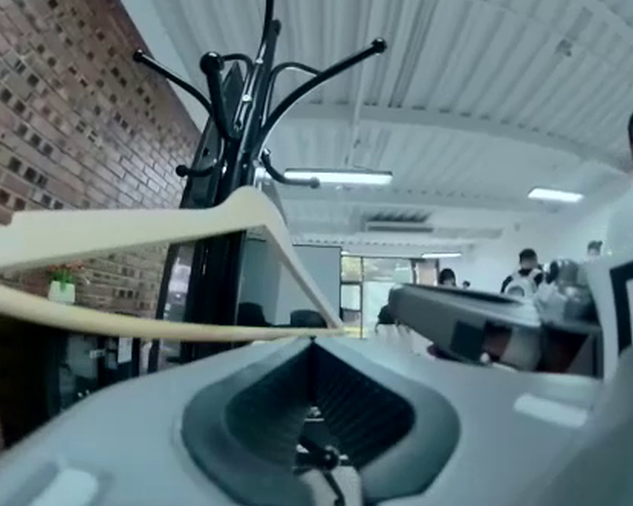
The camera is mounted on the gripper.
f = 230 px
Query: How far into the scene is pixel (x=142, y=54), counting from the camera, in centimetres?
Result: 20.3
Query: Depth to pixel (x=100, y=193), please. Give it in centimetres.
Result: 75.7
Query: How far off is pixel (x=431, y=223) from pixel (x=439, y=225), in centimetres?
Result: 20.2
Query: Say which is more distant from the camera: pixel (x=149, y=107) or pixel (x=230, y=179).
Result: pixel (x=149, y=107)
